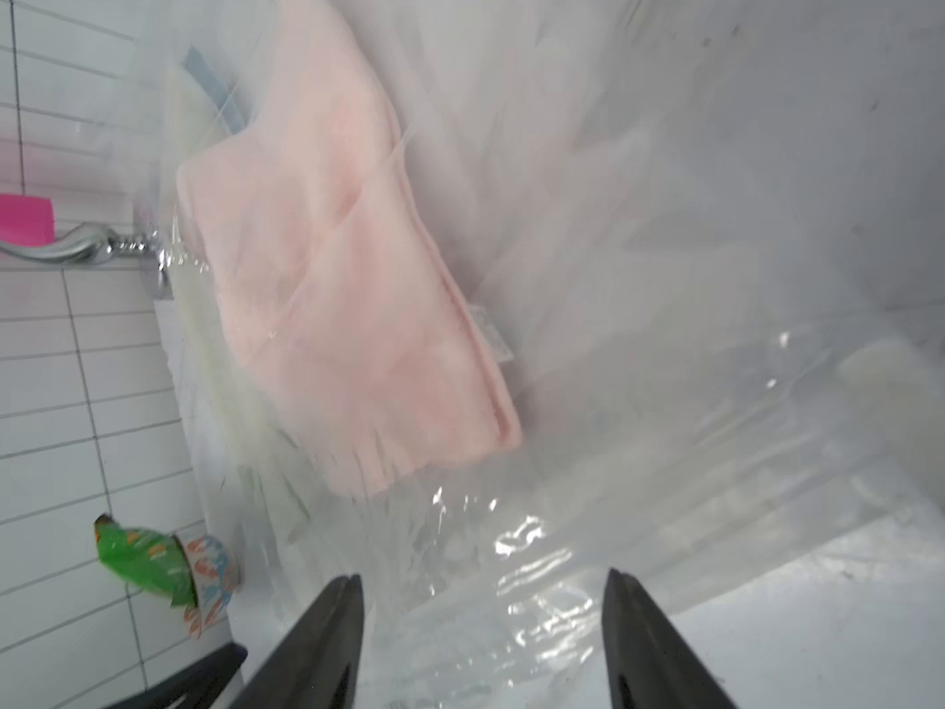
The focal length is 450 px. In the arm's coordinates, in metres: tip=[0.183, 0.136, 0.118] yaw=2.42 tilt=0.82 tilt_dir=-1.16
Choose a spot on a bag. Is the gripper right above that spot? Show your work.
Bag: pixel (624, 495)
Spot straight below the gripper: (687, 454)
Gap right in the picture: about -0.024 m
Gap up in the picture: about -0.024 m
Picture right, in the arm's axes = (cos(yaw), sin(yaw)) = (cos(2.42), sin(2.42)) = (-0.751, 0.661)
Picture up, in the arm's axes = (-sin(yaw), cos(yaw)) = (-0.661, -0.751)
Move = gap right * picture right + gap up * picture up = -0.024 * (-0.751, 0.661) + (-0.024) * (-0.661, -0.751) = (0.034, 0.002) m
Target = tip + move = (0.183, 0.136) + (0.034, 0.002) = (0.217, 0.138) m
Length of the move = sqrt(0.034^2 + 0.002^2) = 0.034 m
Lined up (within 0.02 m)? 0.034 >= 0.02, so no
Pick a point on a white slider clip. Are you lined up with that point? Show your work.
White slider clip: pixel (921, 428)
Spot straight below the gripper: (687, 454)
Gap right in the picture: about 0.062 m
Gap up in the picture: about 0.024 m
Picture right, in the arm's axes = (cos(yaw), sin(yaw)) = (cos(2.42), sin(2.42)) = (-0.751, 0.661)
Picture up, in the arm's axes = (-sin(yaw), cos(yaw)) = (-0.661, -0.751)
Move = gap right * picture right + gap up * picture up = 0.062 * (-0.751, 0.661) + 0.024 * (-0.661, -0.751) = (-0.062, 0.023) m
Target = tip + move = (0.183, 0.136) + (-0.062, 0.023) = (0.121, 0.159) m
Length of the move = sqrt((-0.062)^2 + 0.023^2) = 0.066 m
Lined up (within 0.02 m)? 0.066 >= 0.02, so no
